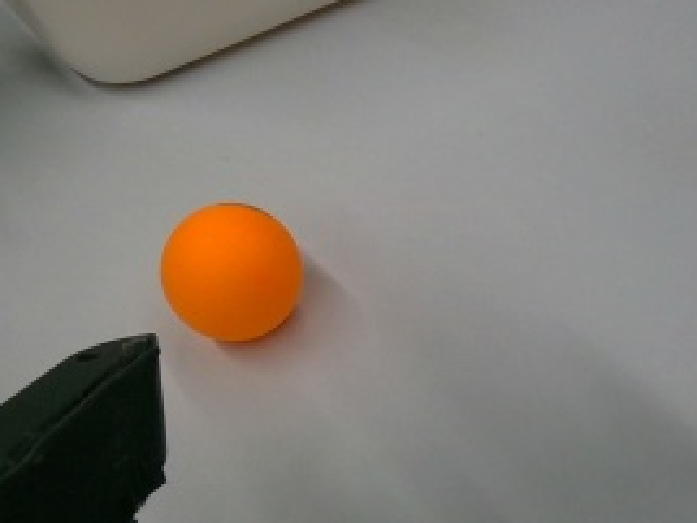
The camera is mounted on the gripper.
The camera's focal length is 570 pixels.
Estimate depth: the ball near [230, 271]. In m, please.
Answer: about 0.150 metres
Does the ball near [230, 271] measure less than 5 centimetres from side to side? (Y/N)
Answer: Y
